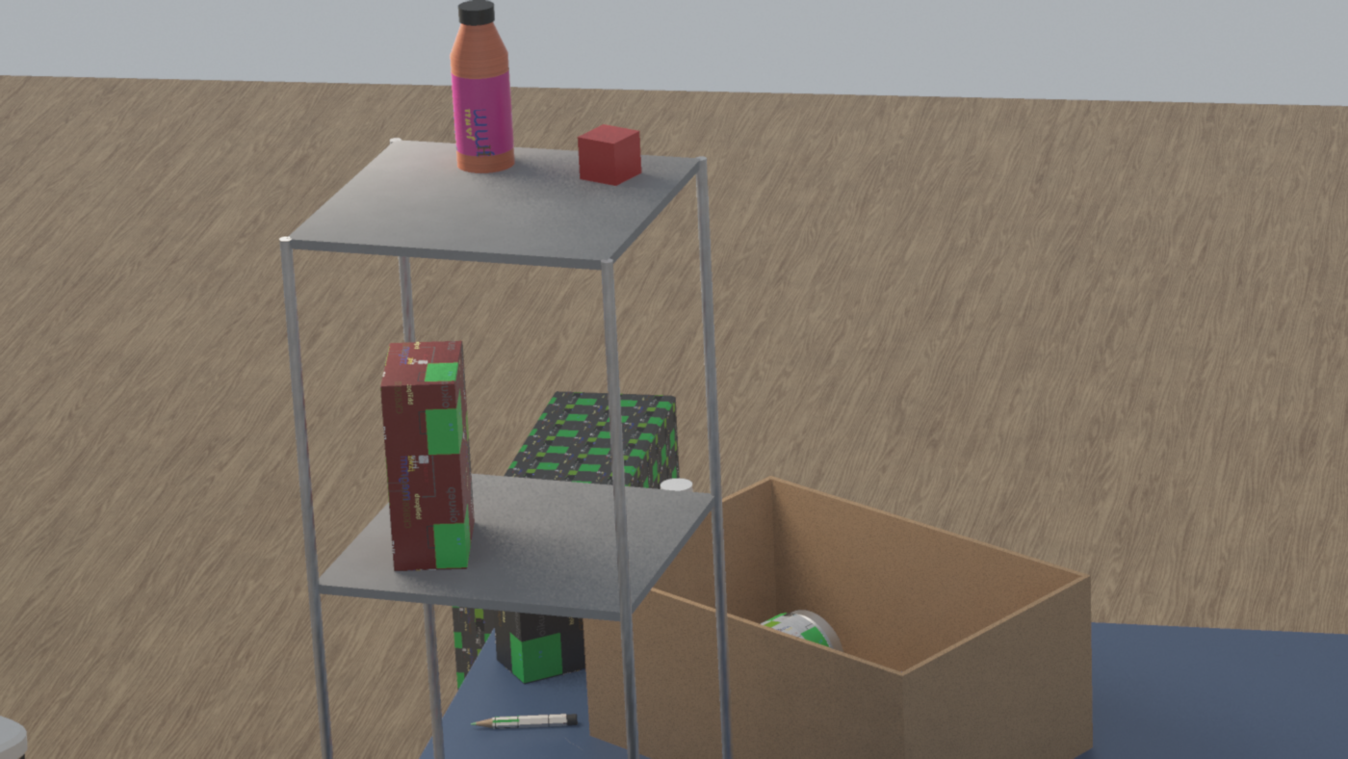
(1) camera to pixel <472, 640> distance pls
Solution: 5.69 m.
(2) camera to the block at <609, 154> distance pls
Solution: 3.77 m.
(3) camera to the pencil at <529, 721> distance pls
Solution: 4.25 m.
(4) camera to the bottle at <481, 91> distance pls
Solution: 3.80 m.
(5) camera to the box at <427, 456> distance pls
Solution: 3.79 m.
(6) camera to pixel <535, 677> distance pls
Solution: 4.34 m.
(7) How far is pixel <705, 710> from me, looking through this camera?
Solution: 4.11 m.
